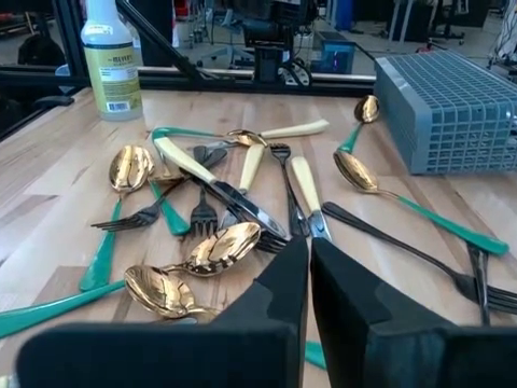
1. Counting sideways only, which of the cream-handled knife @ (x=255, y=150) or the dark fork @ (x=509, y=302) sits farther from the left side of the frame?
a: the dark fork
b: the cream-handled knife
a
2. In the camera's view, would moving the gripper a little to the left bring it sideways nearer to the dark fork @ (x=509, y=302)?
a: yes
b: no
b
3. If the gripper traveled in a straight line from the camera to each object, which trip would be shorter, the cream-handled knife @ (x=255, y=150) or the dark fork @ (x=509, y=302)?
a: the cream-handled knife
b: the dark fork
b
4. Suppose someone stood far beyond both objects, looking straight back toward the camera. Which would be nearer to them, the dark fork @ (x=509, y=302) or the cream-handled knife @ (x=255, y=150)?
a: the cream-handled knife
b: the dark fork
a
